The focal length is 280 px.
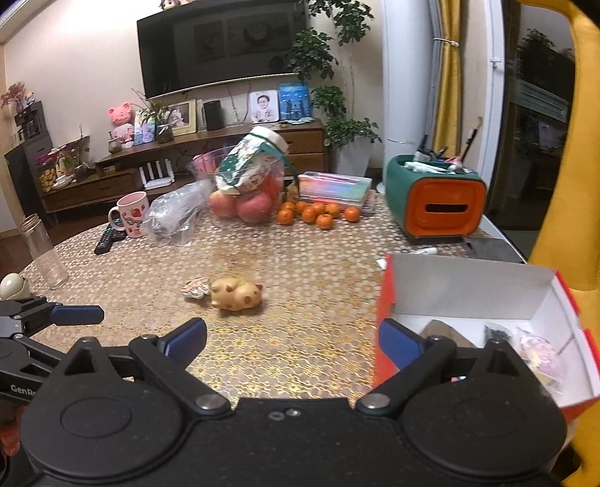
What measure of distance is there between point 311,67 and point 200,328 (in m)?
1.772

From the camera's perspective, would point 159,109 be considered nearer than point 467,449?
No

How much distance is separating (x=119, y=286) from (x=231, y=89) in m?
1.733

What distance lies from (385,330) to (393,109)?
1.686 m

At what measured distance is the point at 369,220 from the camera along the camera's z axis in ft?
2.000

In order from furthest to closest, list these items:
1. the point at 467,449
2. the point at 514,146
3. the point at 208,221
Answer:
the point at 514,146 → the point at 208,221 → the point at 467,449

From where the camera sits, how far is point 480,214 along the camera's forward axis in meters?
0.475

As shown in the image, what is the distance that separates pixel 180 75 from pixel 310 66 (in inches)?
36.00

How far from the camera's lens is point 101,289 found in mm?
471

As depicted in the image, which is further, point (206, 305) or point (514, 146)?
point (514, 146)

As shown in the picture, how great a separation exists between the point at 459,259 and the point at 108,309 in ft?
1.860

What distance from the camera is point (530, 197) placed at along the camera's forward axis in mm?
1479

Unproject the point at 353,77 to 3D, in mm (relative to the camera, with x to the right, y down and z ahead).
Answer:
(382, -1143, 1503)

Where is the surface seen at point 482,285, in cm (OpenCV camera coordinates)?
(25.7, 4.0, 31.9)

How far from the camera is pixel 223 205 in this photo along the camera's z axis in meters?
0.617

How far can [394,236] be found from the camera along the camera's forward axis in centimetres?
55.1

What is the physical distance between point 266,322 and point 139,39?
7.157 feet

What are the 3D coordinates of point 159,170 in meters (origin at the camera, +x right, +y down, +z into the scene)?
(-1.008, -0.640, 1.848)

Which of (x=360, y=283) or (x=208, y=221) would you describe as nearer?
(x=360, y=283)

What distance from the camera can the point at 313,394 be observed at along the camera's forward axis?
298mm

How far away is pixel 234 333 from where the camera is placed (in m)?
0.379

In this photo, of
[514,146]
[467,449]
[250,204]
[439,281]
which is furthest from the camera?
[514,146]

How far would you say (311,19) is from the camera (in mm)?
1295
